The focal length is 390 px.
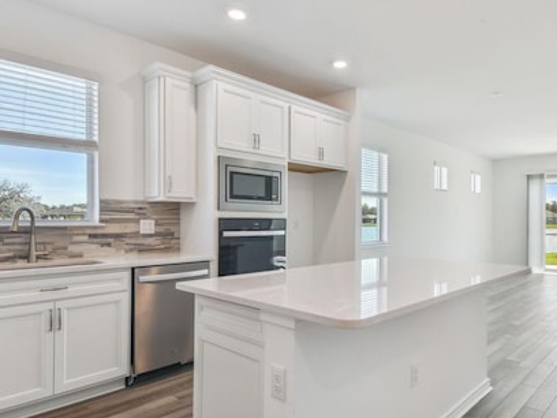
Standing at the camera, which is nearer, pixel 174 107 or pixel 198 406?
pixel 198 406

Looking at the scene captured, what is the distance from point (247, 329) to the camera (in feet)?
5.39

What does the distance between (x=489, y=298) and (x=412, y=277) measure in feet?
13.6

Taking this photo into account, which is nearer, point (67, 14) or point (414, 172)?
point (67, 14)

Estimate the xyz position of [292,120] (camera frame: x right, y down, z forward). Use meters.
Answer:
(0.17, -0.88, 4.01)

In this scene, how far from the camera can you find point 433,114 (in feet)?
17.8

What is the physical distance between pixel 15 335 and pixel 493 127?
641 cm

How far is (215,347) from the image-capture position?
1823mm

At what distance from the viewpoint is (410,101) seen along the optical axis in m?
4.91

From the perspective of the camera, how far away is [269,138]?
381 cm

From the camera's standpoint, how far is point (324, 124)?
4270 mm

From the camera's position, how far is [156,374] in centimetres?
319

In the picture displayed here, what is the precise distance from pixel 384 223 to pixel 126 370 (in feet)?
14.0

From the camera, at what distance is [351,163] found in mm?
4458

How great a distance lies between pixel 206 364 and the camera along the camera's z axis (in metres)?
1.88

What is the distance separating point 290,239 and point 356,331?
9.77 feet

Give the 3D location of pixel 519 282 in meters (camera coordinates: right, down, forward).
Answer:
(4.40, 1.33, 6.54)

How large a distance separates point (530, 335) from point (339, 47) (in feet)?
11.3

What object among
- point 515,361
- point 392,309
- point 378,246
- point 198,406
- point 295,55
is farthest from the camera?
point 378,246

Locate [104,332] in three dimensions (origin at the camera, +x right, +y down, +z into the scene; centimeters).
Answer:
(-116, 85, 288)

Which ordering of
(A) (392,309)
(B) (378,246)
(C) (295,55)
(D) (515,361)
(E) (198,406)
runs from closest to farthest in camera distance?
(A) (392,309), (E) (198,406), (D) (515,361), (C) (295,55), (B) (378,246)

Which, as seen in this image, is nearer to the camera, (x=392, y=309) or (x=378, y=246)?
(x=392, y=309)

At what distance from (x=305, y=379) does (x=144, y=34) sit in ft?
10.4
